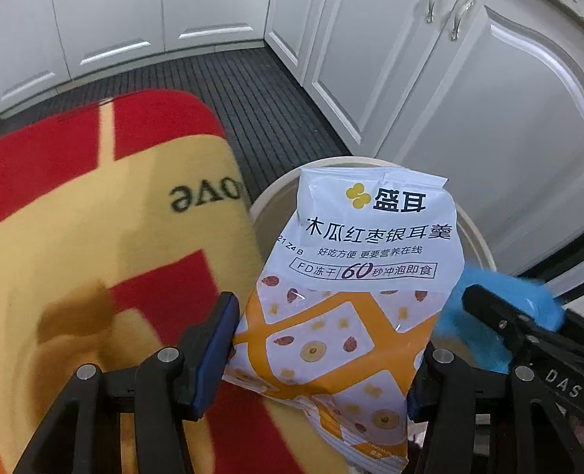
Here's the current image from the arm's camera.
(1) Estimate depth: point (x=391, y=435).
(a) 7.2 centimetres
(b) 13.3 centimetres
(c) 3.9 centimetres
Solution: a
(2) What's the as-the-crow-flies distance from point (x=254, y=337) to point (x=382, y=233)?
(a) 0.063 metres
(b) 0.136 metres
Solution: a
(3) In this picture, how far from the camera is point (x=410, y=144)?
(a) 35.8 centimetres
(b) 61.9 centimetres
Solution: b
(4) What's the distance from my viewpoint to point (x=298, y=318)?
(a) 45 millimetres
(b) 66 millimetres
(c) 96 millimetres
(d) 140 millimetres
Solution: c
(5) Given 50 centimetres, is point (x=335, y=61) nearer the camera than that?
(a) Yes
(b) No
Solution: b
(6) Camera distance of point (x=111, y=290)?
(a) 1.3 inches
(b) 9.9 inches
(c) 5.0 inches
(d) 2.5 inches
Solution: c
